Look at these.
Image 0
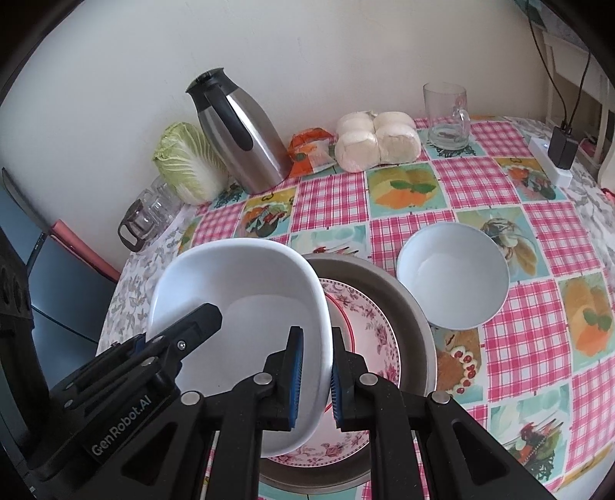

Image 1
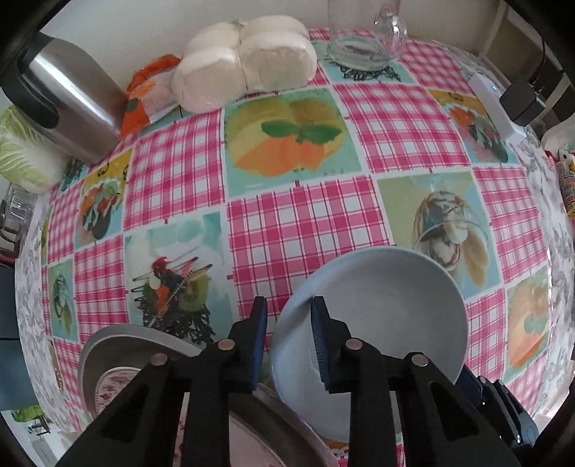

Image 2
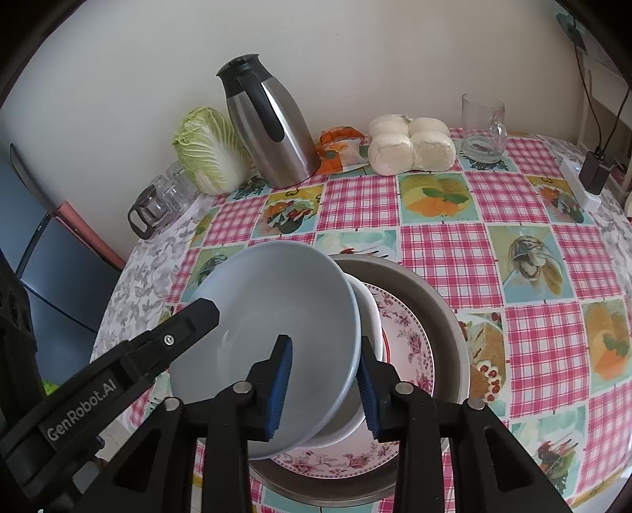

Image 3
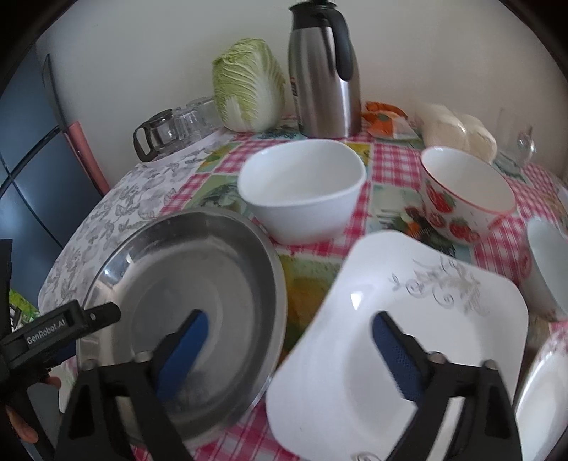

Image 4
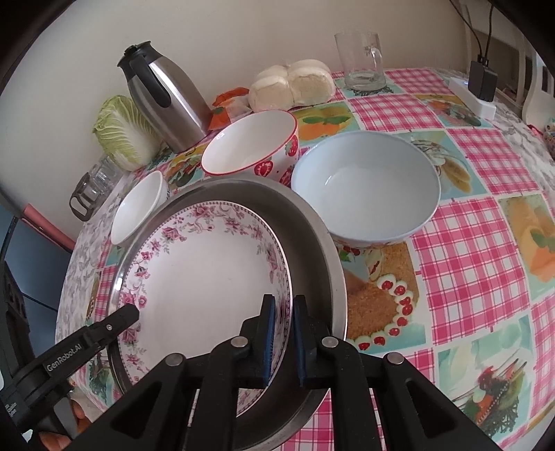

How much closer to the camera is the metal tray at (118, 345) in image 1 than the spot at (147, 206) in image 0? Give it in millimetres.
399 millimetres

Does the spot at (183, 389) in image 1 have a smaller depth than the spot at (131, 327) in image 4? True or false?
True

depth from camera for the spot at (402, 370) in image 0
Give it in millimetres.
About 163 millimetres

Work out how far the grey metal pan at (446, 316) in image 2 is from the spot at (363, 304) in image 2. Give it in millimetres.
About 87 millimetres

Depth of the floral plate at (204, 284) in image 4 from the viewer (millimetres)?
About 173 millimetres

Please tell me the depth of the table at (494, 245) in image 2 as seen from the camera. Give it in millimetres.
About 250 millimetres

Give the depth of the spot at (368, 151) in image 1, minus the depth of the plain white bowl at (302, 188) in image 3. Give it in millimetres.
-76 millimetres

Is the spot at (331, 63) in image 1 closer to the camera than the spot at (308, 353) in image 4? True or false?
False

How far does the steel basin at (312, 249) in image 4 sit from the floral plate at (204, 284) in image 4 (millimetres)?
About 102 millimetres

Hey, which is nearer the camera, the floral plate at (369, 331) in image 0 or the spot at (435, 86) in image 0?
The floral plate at (369, 331) in image 0

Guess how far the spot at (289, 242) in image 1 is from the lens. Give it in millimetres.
About 164 millimetres

